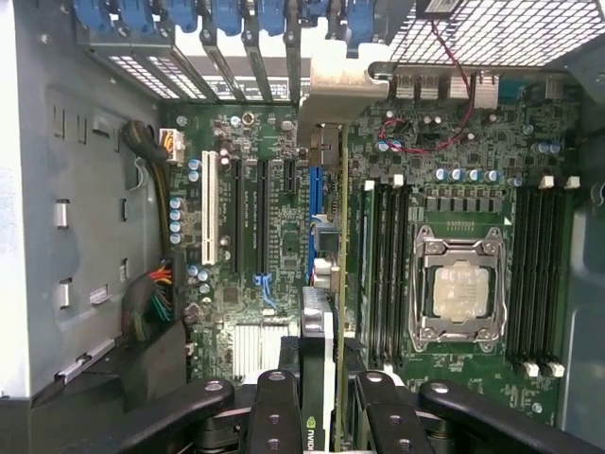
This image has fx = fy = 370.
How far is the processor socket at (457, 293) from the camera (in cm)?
29.8
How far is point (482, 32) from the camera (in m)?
0.200
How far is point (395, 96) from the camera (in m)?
0.272
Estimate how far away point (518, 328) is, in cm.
30.0
